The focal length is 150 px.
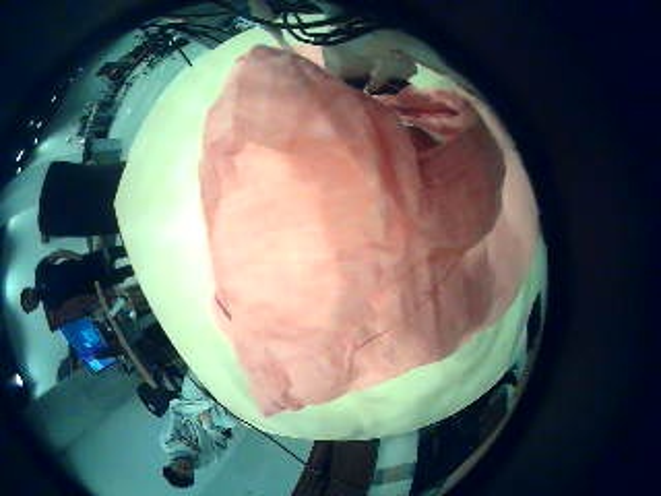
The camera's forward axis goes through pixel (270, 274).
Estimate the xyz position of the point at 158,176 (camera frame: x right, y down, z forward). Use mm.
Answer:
(-169, -149, 175)

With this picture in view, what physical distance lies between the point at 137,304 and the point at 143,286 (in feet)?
7.56

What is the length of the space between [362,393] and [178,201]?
13.56 inches

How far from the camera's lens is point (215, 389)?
31.5 centimetres

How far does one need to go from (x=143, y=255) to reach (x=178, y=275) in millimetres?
128

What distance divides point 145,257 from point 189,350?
0.21 m

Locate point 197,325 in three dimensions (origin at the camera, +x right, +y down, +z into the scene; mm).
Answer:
(-122, 84, 236)

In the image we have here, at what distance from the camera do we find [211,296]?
0.20m

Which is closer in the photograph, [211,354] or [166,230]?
[166,230]

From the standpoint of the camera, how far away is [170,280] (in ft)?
0.76

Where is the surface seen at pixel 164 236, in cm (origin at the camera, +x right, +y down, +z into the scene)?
(-16.2, -5.9, 20.4)

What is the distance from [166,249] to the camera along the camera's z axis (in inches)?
8.25

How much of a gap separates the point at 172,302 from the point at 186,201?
0.18 m

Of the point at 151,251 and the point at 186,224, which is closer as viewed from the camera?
the point at 186,224

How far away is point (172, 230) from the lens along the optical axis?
0.19 m

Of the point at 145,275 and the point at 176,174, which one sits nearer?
the point at 176,174

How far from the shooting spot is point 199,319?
227mm

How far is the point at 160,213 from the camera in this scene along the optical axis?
0.636ft

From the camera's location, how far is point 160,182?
17.6cm

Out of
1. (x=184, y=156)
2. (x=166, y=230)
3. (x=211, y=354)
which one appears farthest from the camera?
(x=211, y=354)

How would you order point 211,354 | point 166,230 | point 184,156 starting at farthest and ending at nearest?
1. point 211,354
2. point 166,230
3. point 184,156

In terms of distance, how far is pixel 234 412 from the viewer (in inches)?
13.25

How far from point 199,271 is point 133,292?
99.37 inches
